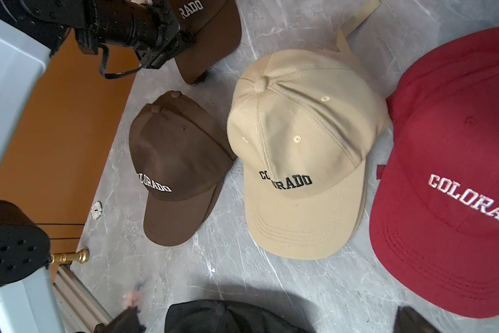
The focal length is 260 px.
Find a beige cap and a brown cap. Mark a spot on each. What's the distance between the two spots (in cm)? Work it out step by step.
Beige cap: at (310, 115), depth ≈ 28.1 cm
Brown cap: at (184, 157), depth ≈ 38.6 cm
Difference across the image ≈ 17.4 cm
Depth difference = 38.6 - 28.1 = 10.5 cm
Straight-line distance = √(difference across the image² + depth difference²) = √(17.4² + 10.5²) = 20.3 cm
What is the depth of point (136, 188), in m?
0.564
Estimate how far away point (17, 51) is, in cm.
25.4
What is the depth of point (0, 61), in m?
0.247
